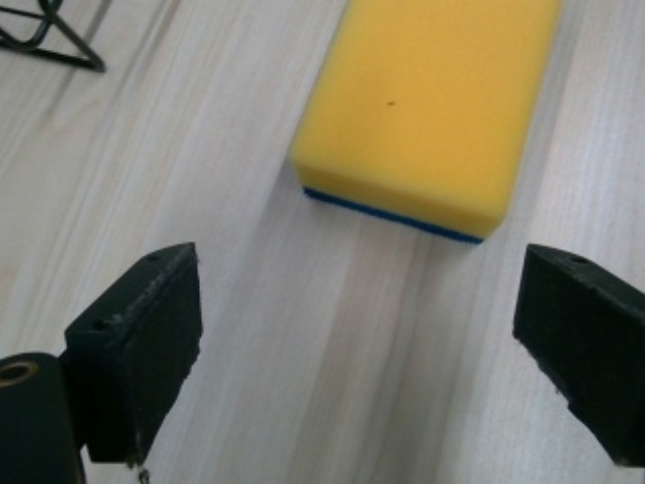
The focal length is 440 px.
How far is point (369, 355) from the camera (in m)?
0.154
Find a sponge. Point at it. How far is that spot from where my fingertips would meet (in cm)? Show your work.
Where the fingertips would meet: at (357, 271), depth: about 11.4 cm
Sponge: at (428, 107), depth: about 13.7 cm
Ahead = object depth - fingertip depth = 13.7 - 11.4 = 2.3 cm
Right of the fingertips: about 2.4 cm
Down from the fingertips: about -5.0 cm
Distance = sqrt(ahead^2 + right^2 + down^2) = sqrt(2.3^2 + 2.4^2 + (-5.0)^2) = 6.0 cm
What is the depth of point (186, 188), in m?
0.179
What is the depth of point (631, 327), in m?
0.068
